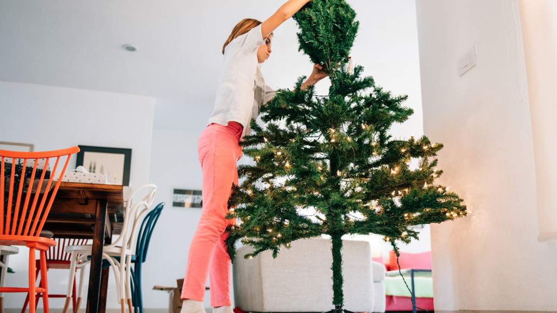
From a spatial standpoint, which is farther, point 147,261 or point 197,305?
point 147,261

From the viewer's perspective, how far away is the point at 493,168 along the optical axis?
73.1 inches

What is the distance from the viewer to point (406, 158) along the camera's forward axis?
5.66ft

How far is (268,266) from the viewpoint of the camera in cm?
311

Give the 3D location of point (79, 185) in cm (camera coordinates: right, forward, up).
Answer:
(-92, 220, -13)

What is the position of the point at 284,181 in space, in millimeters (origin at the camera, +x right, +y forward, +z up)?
(22, 1652, -87)

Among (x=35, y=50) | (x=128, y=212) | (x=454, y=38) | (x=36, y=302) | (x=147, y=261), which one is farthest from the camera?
(x=147, y=261)

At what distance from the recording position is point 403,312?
487 centimetres

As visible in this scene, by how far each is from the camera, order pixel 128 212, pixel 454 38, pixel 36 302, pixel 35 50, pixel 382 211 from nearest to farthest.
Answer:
pixel 382 211 → pixel 454 38 → pixel 128 212 → pixel 36 302 → pixel 35 50

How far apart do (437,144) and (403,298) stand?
11.4 ft

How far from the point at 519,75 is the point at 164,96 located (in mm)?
4753

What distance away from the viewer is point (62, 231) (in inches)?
118

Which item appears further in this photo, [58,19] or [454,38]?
[58,19]

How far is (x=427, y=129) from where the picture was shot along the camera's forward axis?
2.40 metres

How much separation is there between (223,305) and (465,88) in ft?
4.52

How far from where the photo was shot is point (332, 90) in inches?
70.8

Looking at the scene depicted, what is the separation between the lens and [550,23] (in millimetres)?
1477

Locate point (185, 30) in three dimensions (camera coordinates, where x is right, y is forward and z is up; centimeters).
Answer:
(-85, 436, 115)

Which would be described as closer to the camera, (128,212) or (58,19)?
(128,212)

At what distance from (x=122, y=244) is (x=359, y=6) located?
8.50ft

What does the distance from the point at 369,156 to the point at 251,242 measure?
522 millimetres

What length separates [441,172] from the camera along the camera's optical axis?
6.08ft

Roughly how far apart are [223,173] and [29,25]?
339 centimetres
